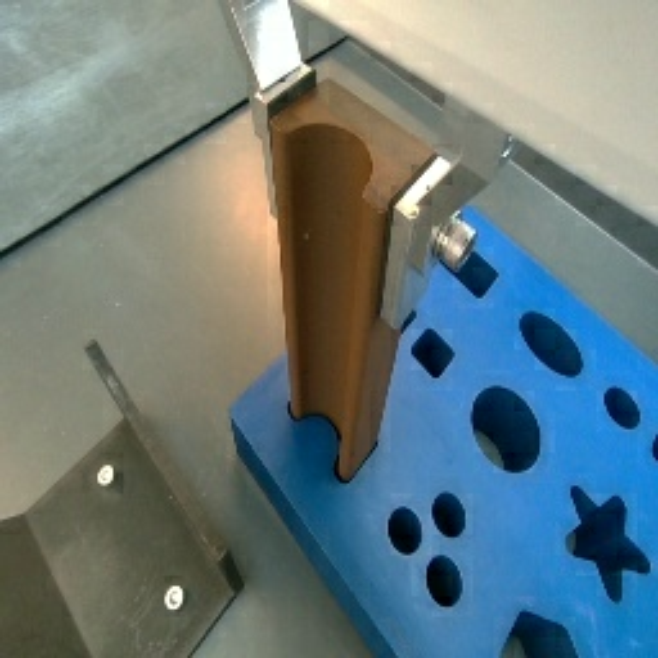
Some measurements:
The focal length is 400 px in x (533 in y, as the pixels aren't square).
- If I'm looking through this camera, how far away is the board at x=515, y=438? (in centimeters) Reply in plain English.
- The camera is 26.8 cm from the board at x=515, y=438.
- How much distance separates the camera from the surface at x=93, y=224? (in centimeters) Reply in plain English.
- Somewhere near 36.3 cm.
- Q: distance between the surface at x=615, y=337 and the board at x=515, y=438? (in centimeters) Reply in plain English.
- Looks like 9.3 cm.
- Need to know the nearer one: the surface at x=489, y=170 or the surface at x=271, y=433. Reply in plain English.
- The nearer one is the surface at x=489, y=170.
- Please report the distance between the lens and the surface at x=615, y=337. (in centimeters) Reply in plain English.
- 28.1 cm from the camera.
